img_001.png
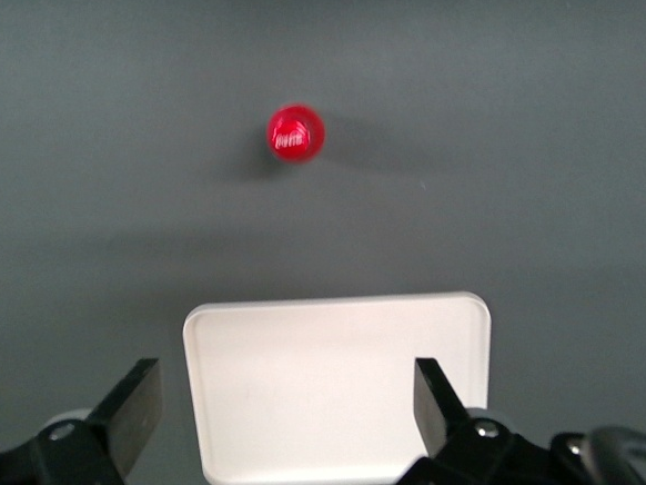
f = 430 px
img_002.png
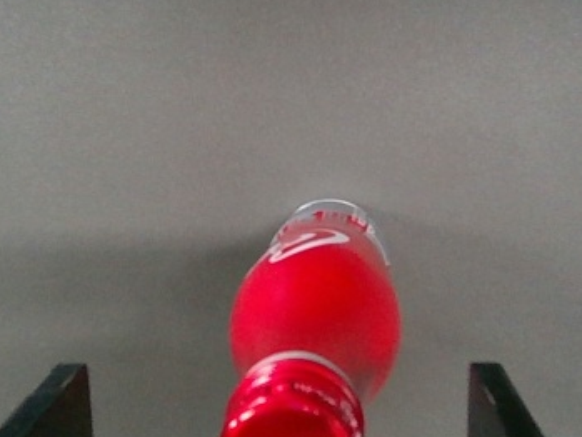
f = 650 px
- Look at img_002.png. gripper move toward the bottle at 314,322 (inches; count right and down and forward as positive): [0.4, -0.5, 0.1]
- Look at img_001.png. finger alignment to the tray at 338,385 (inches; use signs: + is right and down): [1.8, 8.2]
